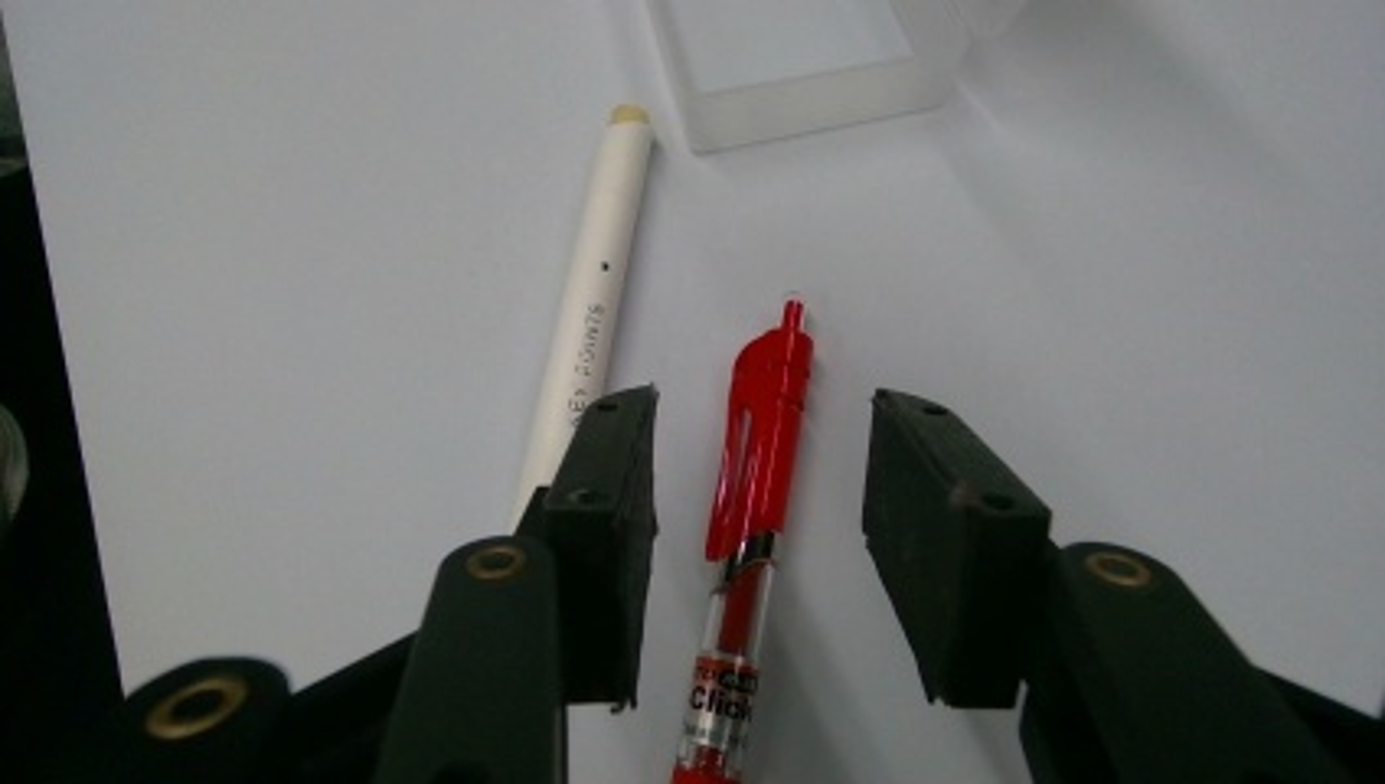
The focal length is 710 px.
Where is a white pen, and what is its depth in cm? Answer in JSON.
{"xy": [583, 331], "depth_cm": 15.2}
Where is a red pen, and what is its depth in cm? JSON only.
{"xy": [756, 452], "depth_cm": 14.2}
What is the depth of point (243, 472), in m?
0.15
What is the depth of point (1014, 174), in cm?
17.8
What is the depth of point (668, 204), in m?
0.18
